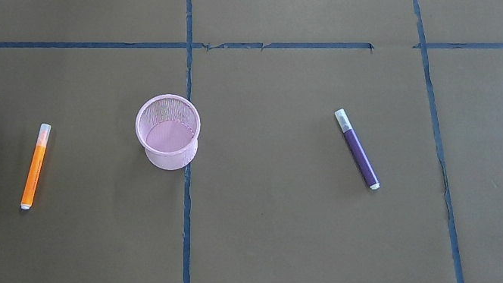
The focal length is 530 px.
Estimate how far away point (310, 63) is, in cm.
89.0
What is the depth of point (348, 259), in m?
0.778
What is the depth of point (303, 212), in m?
0.797
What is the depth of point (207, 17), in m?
0.918
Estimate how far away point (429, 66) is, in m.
0.889
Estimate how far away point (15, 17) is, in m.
0.917
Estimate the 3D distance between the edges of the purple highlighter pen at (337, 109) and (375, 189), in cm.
13.6
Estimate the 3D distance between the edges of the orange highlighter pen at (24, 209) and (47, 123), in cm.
13.6
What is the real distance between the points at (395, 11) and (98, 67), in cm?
52.5
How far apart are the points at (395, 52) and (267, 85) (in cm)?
22.8
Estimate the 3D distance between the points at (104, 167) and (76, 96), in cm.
12.8
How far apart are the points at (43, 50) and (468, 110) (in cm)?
70.8
